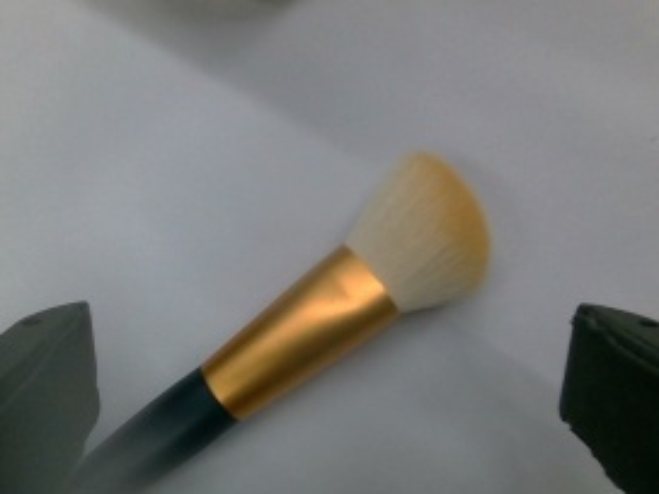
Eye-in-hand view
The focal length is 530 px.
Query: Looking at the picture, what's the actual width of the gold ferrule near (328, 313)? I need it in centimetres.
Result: 1.9 centimetres
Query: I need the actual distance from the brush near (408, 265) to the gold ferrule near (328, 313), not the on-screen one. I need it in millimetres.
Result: 21 millimetres
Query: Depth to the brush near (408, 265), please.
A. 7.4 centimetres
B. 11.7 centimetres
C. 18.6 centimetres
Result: B
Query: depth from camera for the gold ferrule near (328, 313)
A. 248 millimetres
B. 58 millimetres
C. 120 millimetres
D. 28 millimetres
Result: C
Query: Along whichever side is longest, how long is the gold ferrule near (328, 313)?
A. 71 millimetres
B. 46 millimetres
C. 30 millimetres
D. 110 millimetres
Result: B
